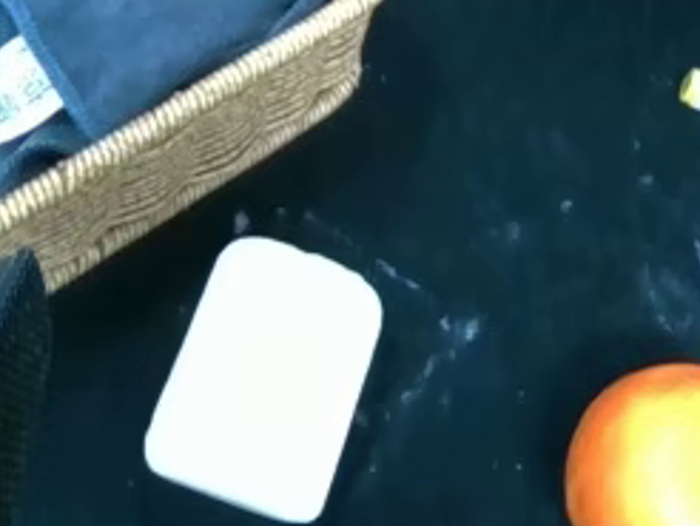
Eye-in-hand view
distance camera to the orange at (687, 504): 267 mm
width across the white soap bar at (277, 353): 58 mm
true length of the white soap bar at (277, 353): 83 mm
the white soap bar at (277, 353) to the orange at (687, 504) dist: 131 mm
